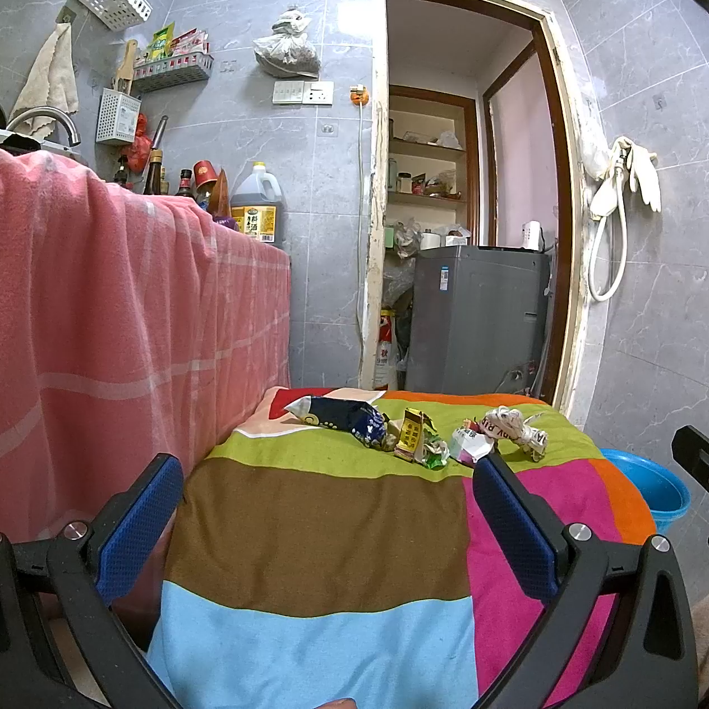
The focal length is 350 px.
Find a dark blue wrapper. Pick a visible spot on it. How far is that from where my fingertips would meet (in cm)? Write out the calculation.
Where the fingertips would meet: at (323, 447), depth ≈ 13.1 cm
Dark blue wrapper: at (343, 418), depth ≈ 40.8 cm
Forward = object depth − fingertip depth = 40.8 − 13.1 = 27.7 cm
Right of the fingertips ≈ 2.2 cm
Down from the fingertips ≈ 3.7 cm
Straight-line distance = √(forward² + right² + down²) = √(27.7² + 2.2² + 3.7²) = 28.0 cm
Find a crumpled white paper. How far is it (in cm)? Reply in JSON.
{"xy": [514, 429], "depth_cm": 33.5}
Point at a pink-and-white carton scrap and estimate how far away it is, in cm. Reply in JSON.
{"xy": [470, 447], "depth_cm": 35.1}
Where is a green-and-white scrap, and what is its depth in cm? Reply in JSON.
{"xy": [436, 454], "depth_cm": 34.5}
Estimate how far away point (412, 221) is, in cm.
209.5
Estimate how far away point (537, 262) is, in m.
1.230
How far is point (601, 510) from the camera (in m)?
0.227
